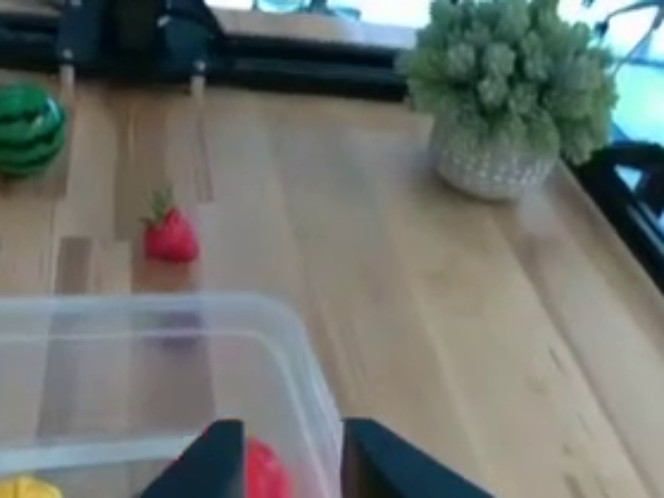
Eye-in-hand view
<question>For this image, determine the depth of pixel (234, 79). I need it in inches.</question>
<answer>25.8 in</answer>
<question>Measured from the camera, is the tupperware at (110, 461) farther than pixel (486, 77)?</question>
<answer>No</answer>
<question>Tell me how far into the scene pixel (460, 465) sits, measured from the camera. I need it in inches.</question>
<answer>15.4 in</answer>
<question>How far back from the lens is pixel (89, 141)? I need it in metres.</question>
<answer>0.541 m</answer>
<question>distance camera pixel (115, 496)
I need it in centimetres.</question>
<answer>32.2 cm</answer>
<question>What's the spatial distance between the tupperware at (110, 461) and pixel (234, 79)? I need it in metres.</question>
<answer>0.398 m</answer>
